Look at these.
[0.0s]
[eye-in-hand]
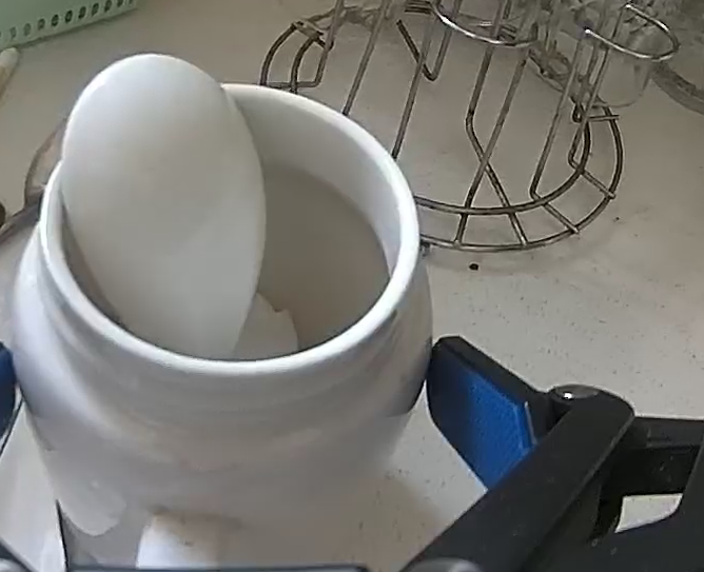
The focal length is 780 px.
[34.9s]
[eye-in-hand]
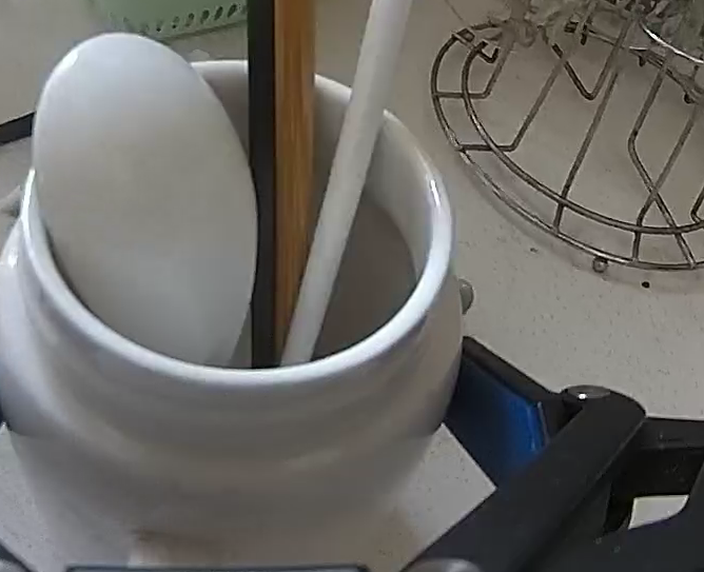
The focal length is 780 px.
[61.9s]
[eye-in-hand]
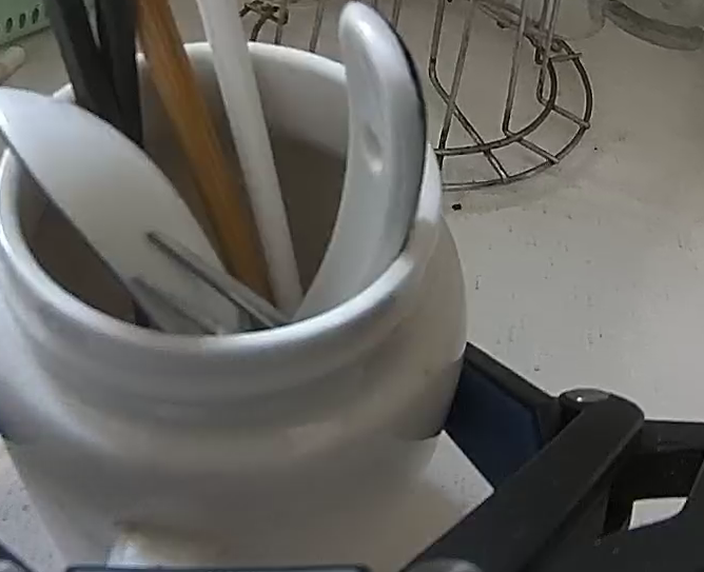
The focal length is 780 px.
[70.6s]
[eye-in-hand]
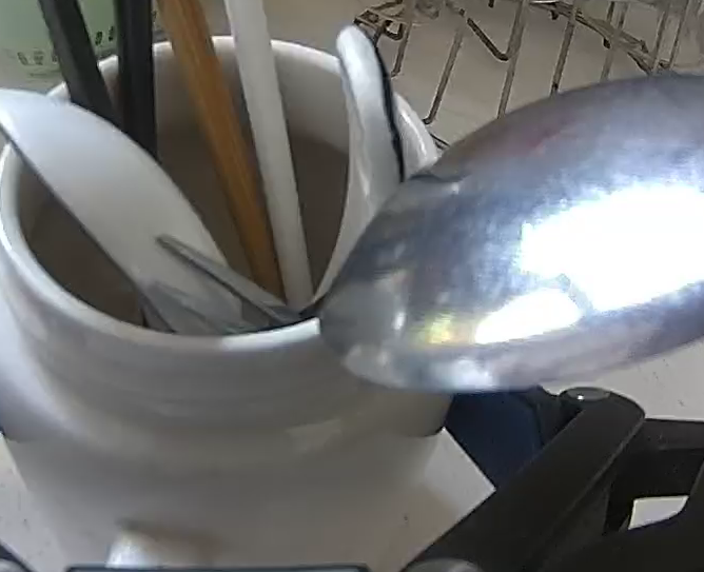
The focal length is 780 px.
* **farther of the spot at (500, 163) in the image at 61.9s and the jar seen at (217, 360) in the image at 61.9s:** the spot at (500, 163) in the image at 61.9s
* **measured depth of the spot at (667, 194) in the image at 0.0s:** 34.9 centimeters
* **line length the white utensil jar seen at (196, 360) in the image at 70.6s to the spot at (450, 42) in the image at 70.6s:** 30.4 centimeters
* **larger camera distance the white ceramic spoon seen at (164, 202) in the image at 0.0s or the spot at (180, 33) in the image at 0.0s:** the spot at (180, 33) in the image at 0.0s
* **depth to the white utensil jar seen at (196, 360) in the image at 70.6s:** 8.6 centimeters
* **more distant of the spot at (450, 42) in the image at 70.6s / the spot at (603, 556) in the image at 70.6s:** the spot at (450, 42) in the image at 70.6s
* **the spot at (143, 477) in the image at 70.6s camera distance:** 9.6 centimeters
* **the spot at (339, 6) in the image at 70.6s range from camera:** 37.4 centimeters
